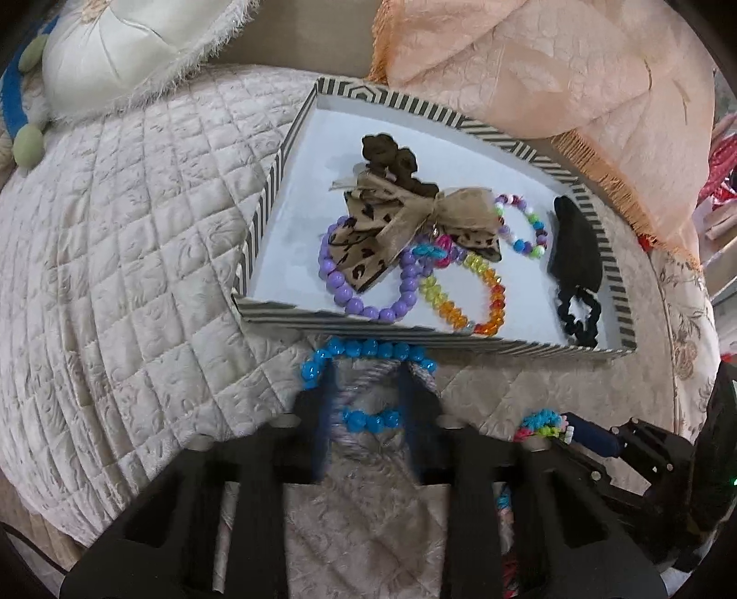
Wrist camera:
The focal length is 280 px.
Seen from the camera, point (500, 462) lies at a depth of 6.4 cm.
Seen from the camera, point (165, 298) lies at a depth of 13.7 cm.
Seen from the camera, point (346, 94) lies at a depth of 21.6 cm.
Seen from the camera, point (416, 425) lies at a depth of 8.4 cm.
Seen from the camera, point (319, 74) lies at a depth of 30.1 cm.
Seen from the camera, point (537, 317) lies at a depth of 19.4 cm.
